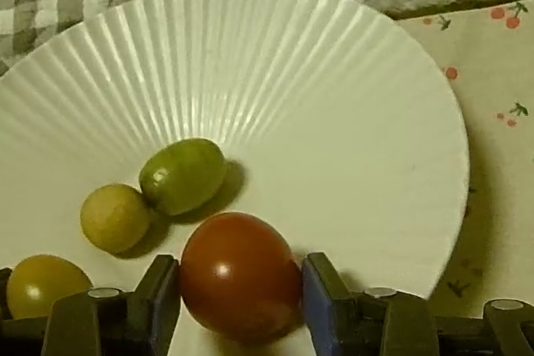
For the red tomato located at (242,276) to end up at the pale round fruit located at (114,216), does it shift right or left? Return JSON.

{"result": "left"}

The yellow-green tomato located at (47,284) is fixed in place; which horizontal direction should the green oval fruit located at (182,174) be shifted to reach it? Return JSON.

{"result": "left"}

Does moving the white ribbed plate located at (208,28) to where the yellow-green tomato located at (47,284) is mean moving it farther from the camera or closer to the camera? Return JSON.

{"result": "closer"}

The yellow-green tomato located at (47,284) is the destination. Which way should the white ribbed plate located at (208,28) be pushed: left or right? Return JSON.

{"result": "left"}

Would a 6.9 centimeters gap between the fingers be too small for the green oval fruit located at (182,174)? Return JSON.

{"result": false}

In terms of width, is the pale round fruit located at (114,216) larger than 1 centimeter? Return JSON.

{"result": true}

